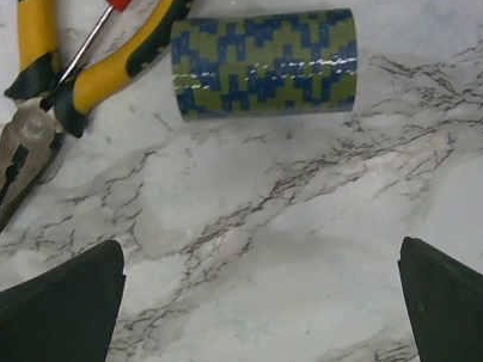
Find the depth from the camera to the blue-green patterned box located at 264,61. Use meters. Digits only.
0.165
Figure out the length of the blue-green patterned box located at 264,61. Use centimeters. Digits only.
6.5
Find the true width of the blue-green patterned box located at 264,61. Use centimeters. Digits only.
3.5
